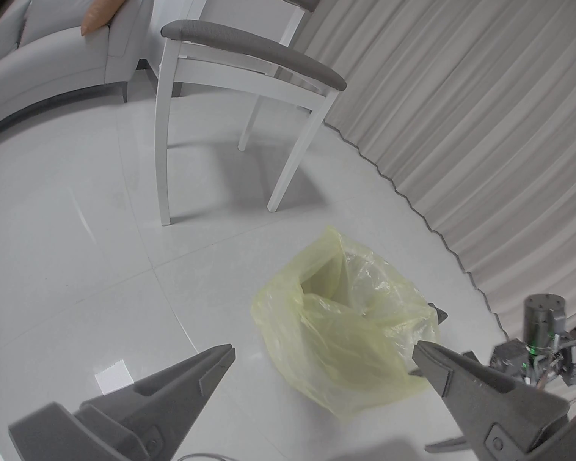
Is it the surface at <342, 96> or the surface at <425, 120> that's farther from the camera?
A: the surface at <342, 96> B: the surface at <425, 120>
A
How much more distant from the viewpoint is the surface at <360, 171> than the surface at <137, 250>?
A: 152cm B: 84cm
B
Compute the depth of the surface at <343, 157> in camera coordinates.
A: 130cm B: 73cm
A
